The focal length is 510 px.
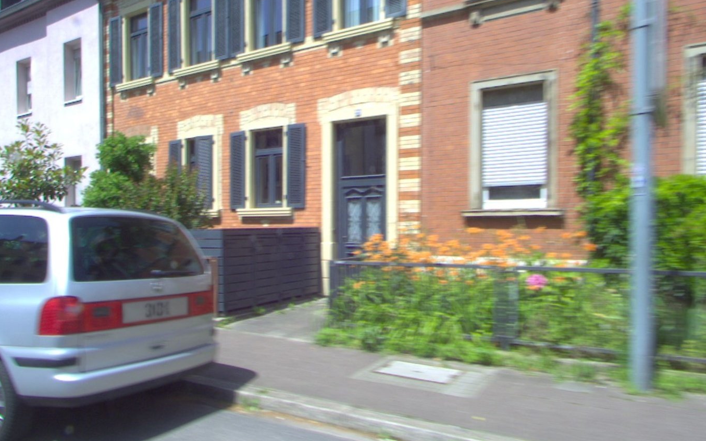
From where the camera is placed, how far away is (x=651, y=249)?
178 inches

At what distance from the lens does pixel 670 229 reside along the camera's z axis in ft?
22.0

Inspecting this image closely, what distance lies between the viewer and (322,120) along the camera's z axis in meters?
10.0

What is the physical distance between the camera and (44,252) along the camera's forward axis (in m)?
3.56

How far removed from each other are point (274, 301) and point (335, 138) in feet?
10.8

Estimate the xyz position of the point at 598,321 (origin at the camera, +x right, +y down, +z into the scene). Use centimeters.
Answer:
(249, 99, 528)

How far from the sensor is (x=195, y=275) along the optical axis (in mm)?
4411

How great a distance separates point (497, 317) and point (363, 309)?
1675 mm

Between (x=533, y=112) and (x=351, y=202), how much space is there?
355 centimetres

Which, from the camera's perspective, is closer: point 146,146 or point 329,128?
point 329,128

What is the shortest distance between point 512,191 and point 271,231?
4075 millimetres

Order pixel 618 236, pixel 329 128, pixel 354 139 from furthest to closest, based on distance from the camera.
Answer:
pixel 354 139
pixel 329 128
pixel 618 236

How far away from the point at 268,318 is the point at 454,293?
10.6ft

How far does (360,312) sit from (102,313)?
3399 millimetres

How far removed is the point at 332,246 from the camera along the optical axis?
9.84 m

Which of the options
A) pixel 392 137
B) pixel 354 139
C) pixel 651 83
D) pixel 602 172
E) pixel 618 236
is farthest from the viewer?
pixel 354 139

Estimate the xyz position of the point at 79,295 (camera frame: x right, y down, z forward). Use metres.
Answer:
(-1.88, 0.50, 3.43)

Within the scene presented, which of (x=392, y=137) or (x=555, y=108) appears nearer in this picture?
(x=555, y=108)

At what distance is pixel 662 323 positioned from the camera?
5.16m

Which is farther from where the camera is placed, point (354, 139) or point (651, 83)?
point (354, 139)

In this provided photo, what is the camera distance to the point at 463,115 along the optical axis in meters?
8.57

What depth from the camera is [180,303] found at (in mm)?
4141

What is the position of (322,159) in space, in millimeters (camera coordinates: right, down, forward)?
(-597, -1143, 9969)
